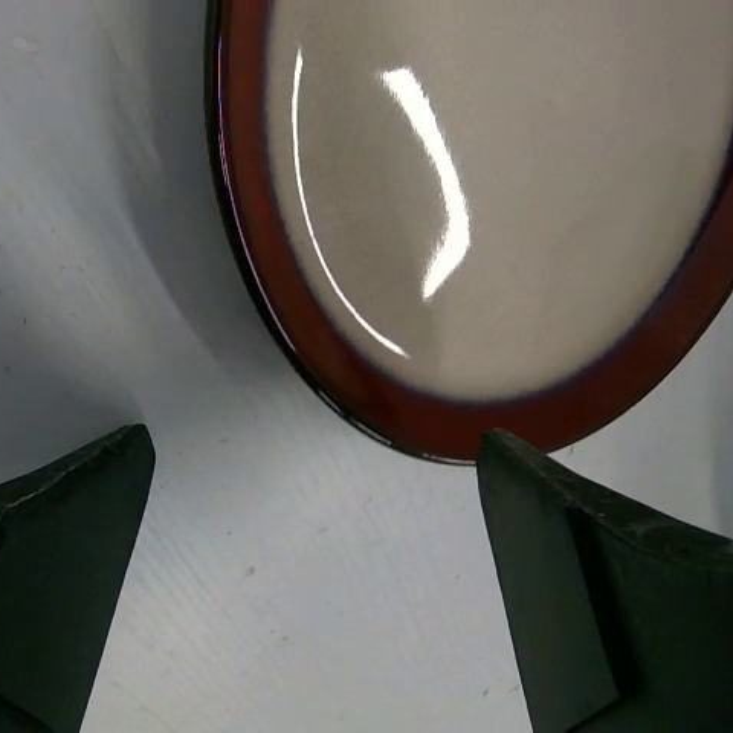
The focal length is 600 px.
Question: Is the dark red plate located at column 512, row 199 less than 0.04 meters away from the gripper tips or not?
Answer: no

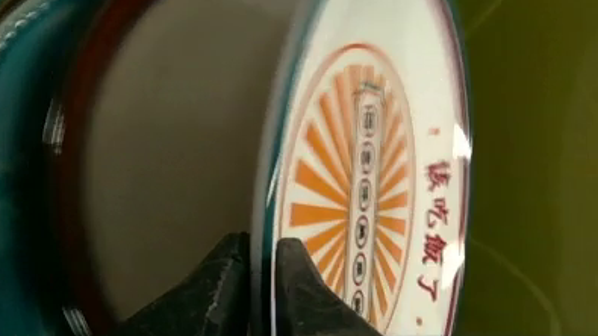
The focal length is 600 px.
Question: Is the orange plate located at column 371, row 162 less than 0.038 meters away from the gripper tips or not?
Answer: no

